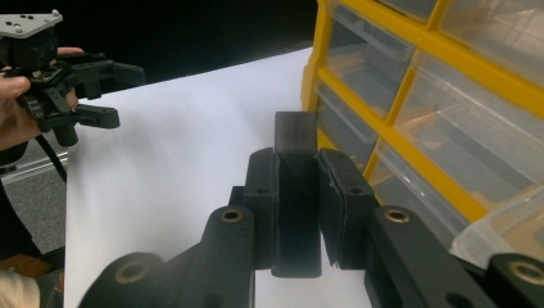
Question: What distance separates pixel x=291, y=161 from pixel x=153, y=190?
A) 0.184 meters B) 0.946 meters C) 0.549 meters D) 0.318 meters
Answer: D

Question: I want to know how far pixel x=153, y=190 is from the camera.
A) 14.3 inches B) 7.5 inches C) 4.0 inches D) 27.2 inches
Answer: A

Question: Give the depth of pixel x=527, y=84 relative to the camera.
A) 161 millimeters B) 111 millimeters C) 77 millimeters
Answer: A

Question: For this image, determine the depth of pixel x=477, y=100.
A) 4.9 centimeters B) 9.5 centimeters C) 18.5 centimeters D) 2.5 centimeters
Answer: C

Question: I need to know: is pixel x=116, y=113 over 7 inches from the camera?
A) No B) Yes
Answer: B

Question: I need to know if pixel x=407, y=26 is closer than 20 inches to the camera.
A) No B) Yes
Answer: B

